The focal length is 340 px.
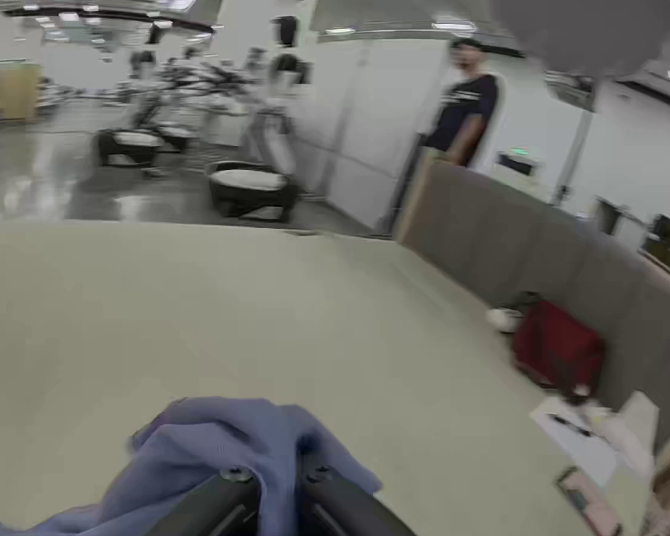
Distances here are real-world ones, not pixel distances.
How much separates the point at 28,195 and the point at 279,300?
101.33 inches

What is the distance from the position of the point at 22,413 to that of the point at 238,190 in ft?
7.144

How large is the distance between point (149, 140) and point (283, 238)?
2.877m

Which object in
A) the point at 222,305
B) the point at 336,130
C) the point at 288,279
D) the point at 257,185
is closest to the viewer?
the point at 222,305

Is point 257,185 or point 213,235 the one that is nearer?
point 213,235

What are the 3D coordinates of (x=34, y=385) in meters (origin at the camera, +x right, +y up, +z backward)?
(-0.337, -0.128, -0.268)

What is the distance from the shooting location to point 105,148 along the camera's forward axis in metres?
2.708

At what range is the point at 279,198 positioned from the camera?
2419 millimetres

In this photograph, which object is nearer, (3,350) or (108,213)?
(3,350)

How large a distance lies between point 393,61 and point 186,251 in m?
2.840

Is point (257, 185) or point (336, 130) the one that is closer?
point (257, 185)

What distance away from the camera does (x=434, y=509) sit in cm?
31.7

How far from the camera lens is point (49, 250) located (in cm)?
52.1

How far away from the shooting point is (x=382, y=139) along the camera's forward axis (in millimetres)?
2853

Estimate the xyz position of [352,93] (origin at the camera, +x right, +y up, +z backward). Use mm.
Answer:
(224, 1713, -3138)

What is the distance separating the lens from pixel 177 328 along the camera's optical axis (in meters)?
0.461

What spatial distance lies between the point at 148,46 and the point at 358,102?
2.106m

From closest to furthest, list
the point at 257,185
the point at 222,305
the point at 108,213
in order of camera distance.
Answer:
the point at 222,305
the point at 108,213
the point at 257,185

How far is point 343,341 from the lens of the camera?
57.5 cm

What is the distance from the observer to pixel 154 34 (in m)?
2.594

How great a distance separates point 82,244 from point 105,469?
539 millimetres

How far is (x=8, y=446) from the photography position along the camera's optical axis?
7.53 inches

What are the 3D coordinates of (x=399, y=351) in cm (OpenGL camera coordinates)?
(12.0, -14.8, -60.3)
